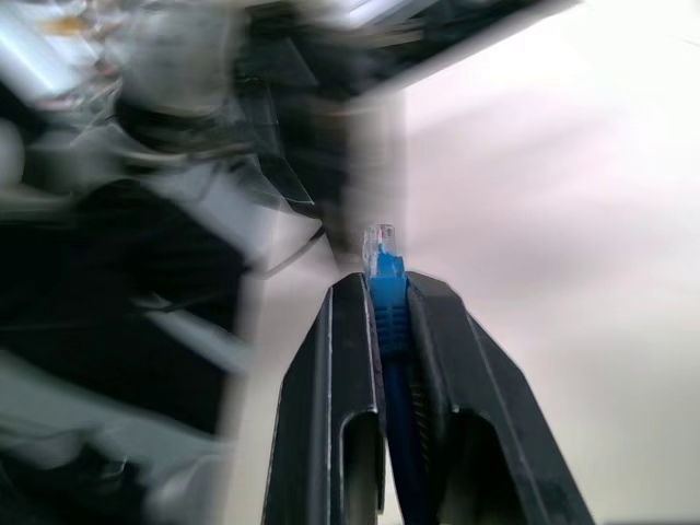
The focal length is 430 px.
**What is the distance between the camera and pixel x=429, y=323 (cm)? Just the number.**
7.1

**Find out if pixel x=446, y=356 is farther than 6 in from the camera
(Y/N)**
N.

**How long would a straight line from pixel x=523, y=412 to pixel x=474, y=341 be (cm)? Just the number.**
1.3

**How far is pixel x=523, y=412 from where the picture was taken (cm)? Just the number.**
6.0

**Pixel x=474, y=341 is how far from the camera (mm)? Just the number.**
69

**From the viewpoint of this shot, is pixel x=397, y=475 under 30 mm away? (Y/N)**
N.

